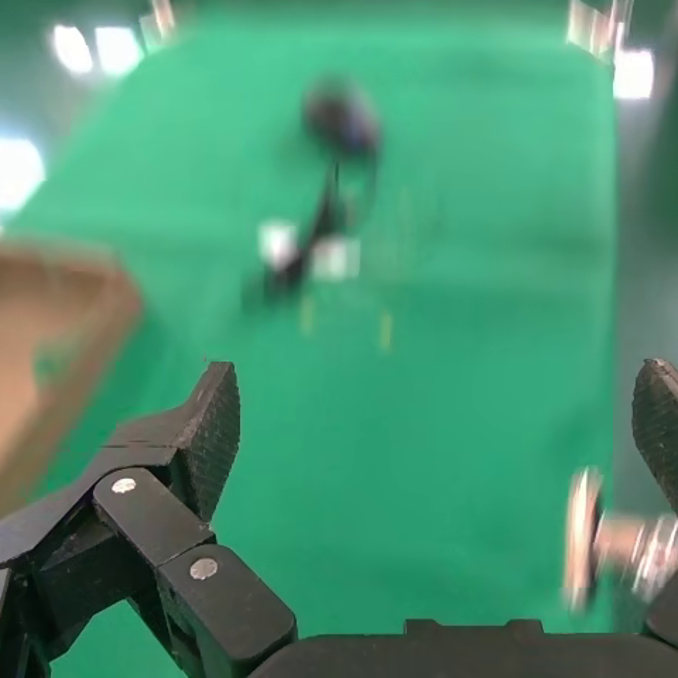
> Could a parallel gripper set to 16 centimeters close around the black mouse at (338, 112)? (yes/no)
yes
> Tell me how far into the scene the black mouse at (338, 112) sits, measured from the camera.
approx. 620 millimeters
